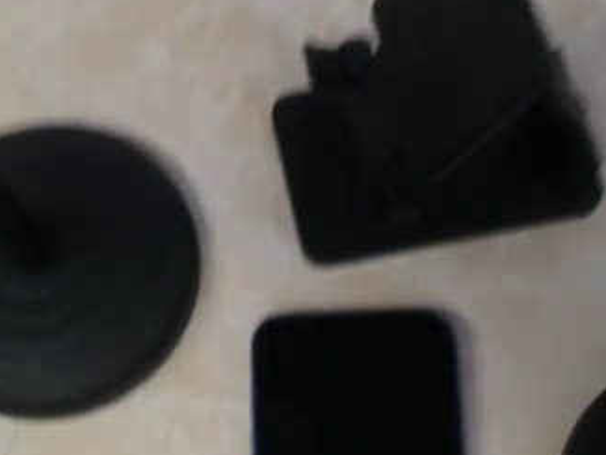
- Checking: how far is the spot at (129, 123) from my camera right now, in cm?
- 36.4 centimeters
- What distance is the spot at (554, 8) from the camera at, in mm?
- 381 millimeters
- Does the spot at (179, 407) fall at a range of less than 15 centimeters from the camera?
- no
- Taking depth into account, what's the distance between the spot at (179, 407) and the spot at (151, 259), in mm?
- 53 millimeters
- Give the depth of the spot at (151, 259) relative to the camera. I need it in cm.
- 33.0 centimeters
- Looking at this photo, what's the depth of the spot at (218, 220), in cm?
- 34.9 centimeters
